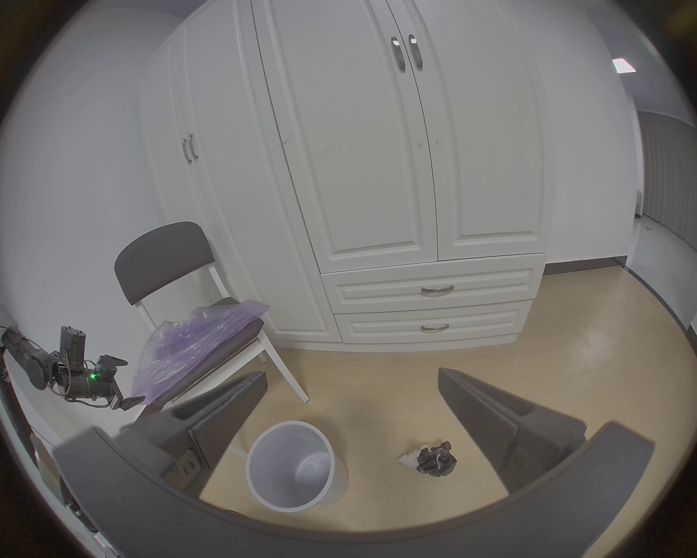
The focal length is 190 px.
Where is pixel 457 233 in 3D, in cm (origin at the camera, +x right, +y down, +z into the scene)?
(32.2, -13.7, 50.0)

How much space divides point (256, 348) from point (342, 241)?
422 millimetres

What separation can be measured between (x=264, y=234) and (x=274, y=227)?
0.055 meters

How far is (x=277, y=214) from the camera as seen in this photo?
0.585m

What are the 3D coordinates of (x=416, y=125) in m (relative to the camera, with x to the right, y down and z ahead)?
(0.175, -0.392, 0.379)

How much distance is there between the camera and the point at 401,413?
572 millimetres

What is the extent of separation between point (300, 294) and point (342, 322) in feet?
0.690

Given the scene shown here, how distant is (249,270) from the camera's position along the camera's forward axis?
0.740m

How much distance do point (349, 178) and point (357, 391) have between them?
760 mm

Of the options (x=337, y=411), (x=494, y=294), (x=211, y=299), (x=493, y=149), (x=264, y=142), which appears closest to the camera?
(x=493, y=149)

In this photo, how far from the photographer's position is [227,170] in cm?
52.9

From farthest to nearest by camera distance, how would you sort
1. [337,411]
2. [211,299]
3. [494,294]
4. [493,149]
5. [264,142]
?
[211,299] → [337,411] → [494,294] → [264,142] → [493,149]

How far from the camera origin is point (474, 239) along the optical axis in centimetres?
49.8

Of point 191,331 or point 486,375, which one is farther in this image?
point 486,375

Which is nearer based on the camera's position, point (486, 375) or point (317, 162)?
point (317, 162)

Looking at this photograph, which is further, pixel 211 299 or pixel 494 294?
pixel 211 299

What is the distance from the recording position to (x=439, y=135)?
0.379 meters

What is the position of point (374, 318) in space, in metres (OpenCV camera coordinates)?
(0.104, 0.150, 0.725)

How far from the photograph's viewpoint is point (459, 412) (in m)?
0.068

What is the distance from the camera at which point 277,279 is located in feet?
2.392

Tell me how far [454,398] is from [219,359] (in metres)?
0.524

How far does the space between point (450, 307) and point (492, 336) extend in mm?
283

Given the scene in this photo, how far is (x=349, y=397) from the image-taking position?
676mm
